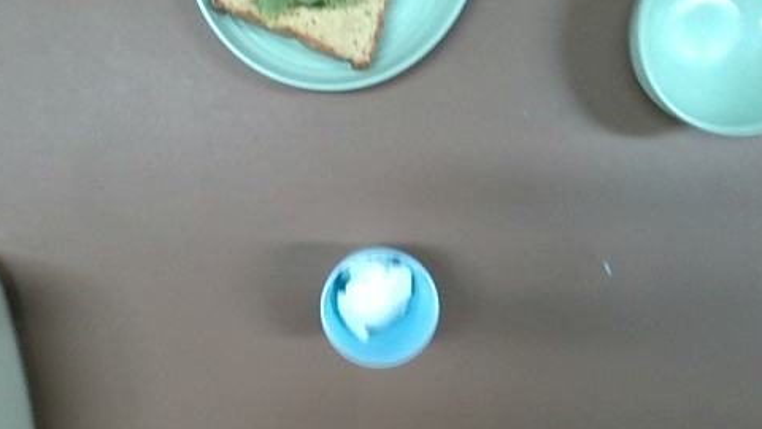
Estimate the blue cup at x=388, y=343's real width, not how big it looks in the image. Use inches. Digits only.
3.1
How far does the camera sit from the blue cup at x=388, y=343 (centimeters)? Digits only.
43.6
